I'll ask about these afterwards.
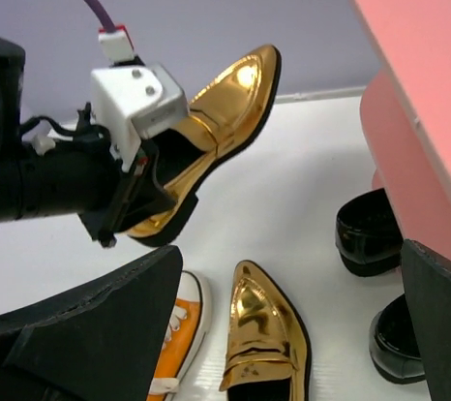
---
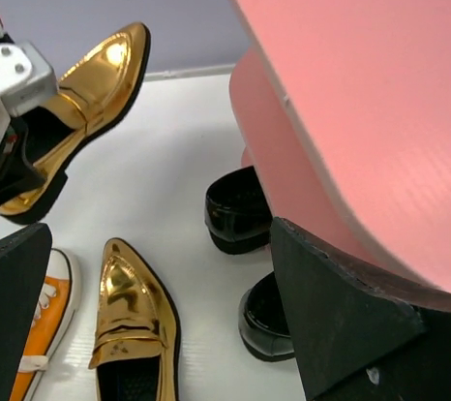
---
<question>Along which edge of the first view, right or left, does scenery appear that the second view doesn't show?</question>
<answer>left</answer>
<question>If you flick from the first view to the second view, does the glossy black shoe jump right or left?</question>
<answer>left</answer>
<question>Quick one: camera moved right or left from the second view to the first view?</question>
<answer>left</answer>
